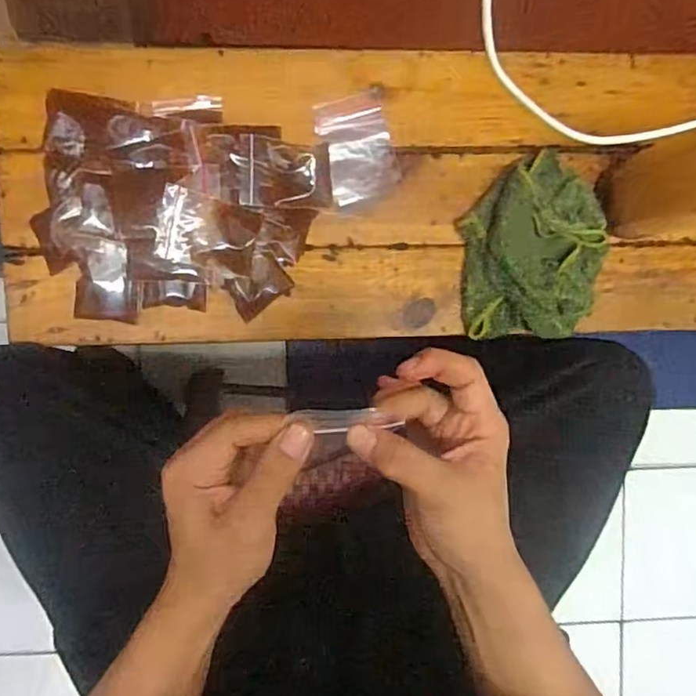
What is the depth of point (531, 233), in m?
0.580
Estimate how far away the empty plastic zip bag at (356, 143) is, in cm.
59.7
